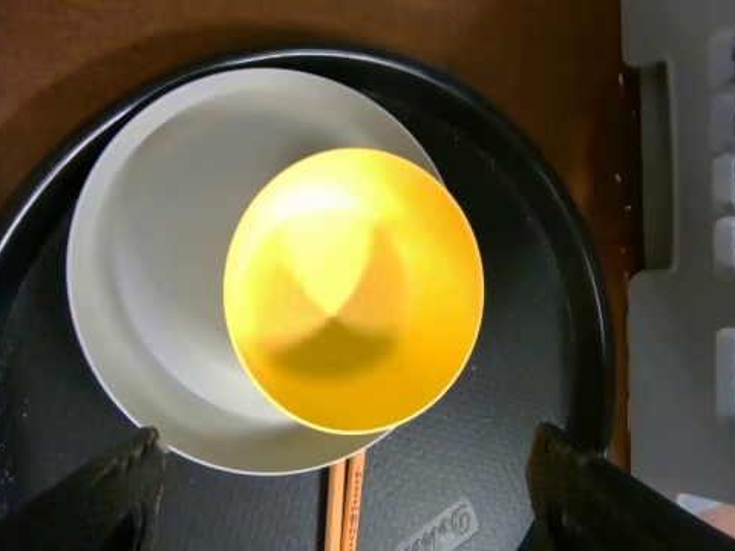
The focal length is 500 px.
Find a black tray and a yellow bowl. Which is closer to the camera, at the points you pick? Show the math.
Black tray: pixel (28, 418), depth ~ 20.7 cm
Yellow bowl: pixel (354, 285), depth ~ 25.7 cm
Depths: 20.7 < 25.7
Closer: black tray
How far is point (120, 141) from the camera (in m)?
0.205
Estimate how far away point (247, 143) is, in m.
0.241
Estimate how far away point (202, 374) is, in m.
0.233
